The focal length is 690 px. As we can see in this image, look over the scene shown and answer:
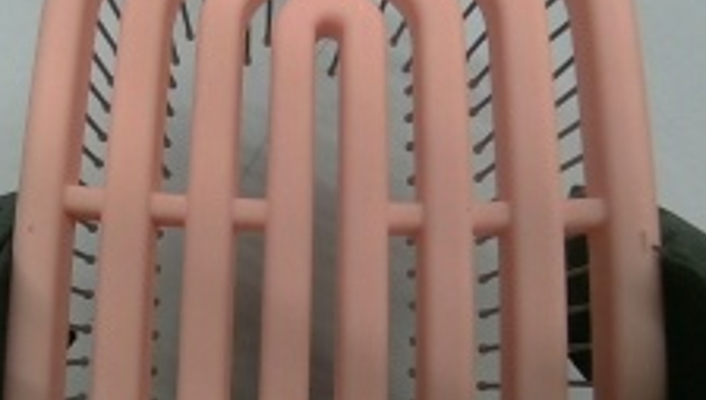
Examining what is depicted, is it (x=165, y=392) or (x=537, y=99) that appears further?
(x=165, y=392)

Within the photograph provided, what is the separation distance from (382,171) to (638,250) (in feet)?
0.09

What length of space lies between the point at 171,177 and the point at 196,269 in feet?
0.12

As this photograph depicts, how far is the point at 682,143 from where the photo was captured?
0.18m

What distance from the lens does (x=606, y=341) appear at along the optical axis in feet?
0.25

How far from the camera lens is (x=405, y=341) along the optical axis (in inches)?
5.03

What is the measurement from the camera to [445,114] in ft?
0.25

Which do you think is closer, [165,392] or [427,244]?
[427,244]

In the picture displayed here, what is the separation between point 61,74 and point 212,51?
18 mm

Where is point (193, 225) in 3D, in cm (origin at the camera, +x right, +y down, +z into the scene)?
(-1.7, 0.3, 7.1)

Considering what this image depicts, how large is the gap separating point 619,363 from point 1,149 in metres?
0.12

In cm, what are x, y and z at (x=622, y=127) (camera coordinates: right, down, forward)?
(2.8, -0.8, 7.7)

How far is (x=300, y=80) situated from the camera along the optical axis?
77mm

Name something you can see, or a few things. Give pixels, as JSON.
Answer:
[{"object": "pink vented hairbrush", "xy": [323, 225]}]

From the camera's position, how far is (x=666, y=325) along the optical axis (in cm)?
7.6

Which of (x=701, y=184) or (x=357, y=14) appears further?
(x=701, y=184)

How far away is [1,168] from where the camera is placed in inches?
5.43

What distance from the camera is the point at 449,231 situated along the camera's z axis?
75mm
